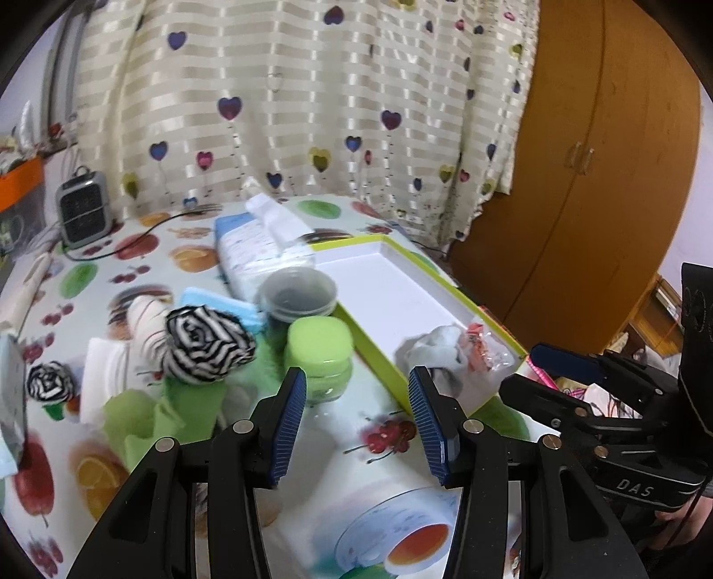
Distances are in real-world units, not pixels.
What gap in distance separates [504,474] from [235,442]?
0.247 ft

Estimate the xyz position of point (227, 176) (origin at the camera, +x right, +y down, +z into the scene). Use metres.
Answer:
(-0.320, -0.316, 0.583)

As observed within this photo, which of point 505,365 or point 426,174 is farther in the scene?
point 426,174

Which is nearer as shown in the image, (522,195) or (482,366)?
(482,366)

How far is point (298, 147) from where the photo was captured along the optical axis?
2.045ft

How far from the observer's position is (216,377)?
15.9 centimetres

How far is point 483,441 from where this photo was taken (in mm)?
68

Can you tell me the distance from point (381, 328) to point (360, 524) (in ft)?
0.669

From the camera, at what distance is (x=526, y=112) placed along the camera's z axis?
670 millimetres

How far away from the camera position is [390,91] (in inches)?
24.06

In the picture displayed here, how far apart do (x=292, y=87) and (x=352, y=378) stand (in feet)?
2.132

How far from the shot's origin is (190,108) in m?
0.415

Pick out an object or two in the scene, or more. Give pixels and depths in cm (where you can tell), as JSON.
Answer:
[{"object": "fruit-print counter", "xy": [339, 450], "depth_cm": 19.4}, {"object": "lime-green box", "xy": [379, 352], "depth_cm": 23.9}, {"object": "lime-green lidded jar", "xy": [319, 352], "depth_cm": 19.2}, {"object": "small grey heater", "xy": [85, 209]}, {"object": "rolled black-and-white striped sock", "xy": [207, 345], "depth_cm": 16.9}, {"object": "heart-print curtain", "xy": [312, 103], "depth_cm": 55.0}]

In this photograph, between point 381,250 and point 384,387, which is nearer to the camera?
point 384,387

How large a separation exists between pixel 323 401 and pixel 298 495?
83 mm

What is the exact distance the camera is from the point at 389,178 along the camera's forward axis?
81.9 cm

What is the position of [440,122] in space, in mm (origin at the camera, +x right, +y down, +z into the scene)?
(275, -586, 725)

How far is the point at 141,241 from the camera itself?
35.7cm
